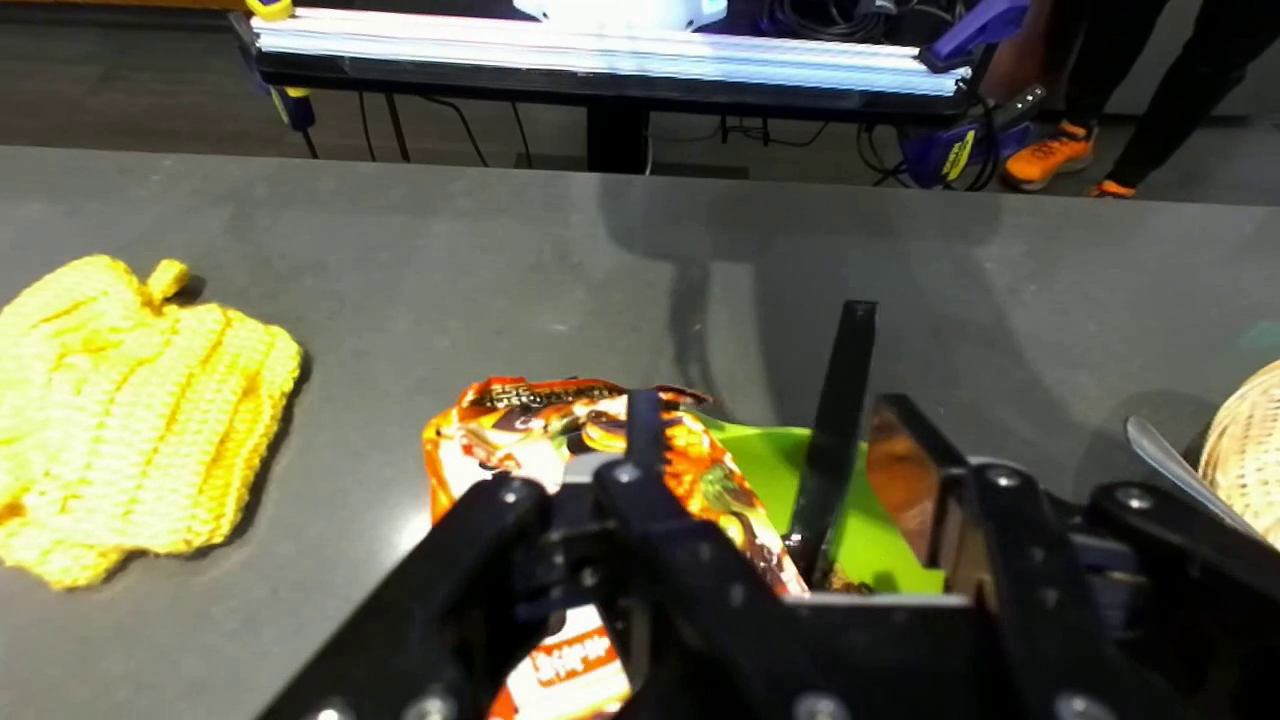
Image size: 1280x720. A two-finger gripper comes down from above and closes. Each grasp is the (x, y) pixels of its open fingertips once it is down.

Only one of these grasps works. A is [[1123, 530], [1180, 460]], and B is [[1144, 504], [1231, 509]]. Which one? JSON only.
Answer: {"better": "A", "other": "finger_hits_object"}

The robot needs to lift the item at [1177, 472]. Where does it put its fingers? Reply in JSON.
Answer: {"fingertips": [[1074, 418], [1222, 551]]}

